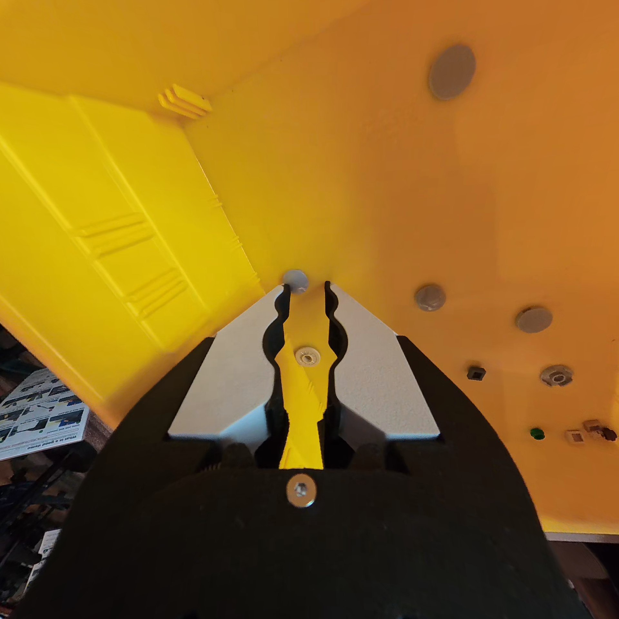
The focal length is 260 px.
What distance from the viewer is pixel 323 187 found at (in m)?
0.128

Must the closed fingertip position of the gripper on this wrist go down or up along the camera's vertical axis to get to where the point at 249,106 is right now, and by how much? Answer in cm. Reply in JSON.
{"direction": "up", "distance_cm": 7.6}

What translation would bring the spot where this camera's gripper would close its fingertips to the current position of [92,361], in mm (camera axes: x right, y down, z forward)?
(-63, 29, -77)

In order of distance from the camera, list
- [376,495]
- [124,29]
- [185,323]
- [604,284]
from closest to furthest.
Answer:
1. [376,495]
2. [124,29]
3. [185,323]
4. [604,284]

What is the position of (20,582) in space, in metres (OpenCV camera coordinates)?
(-2.175, 2.051, 1.954)

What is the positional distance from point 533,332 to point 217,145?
0.196 m

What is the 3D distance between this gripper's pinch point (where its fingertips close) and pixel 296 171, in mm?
59

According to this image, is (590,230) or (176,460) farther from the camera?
(590,230)

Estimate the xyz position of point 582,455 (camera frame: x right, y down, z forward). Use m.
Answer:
(0.179, 0.096, 0.171)

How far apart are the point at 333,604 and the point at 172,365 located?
0.085 m

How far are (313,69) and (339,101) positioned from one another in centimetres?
1.5

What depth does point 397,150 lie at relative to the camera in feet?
0.379

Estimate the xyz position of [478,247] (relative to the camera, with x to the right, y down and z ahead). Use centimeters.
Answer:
(8.5, -3.1, 13.0)

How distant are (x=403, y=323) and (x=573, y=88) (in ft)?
0.385

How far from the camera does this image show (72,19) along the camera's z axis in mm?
62

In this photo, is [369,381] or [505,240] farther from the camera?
[505,240]

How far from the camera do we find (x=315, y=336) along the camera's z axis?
0.574ft

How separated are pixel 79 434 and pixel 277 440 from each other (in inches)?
37.02

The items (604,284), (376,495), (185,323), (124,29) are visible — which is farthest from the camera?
(604,284)

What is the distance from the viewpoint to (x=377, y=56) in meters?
0.101

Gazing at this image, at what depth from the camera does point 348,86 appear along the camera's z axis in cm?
10.7

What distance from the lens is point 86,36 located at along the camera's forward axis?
0.067 m

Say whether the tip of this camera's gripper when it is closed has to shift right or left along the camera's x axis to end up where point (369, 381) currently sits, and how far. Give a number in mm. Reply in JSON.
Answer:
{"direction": "right", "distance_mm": 18}

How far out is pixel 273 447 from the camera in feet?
0.460

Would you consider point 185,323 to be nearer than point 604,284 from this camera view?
Yes

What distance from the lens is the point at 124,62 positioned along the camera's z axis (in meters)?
0.080
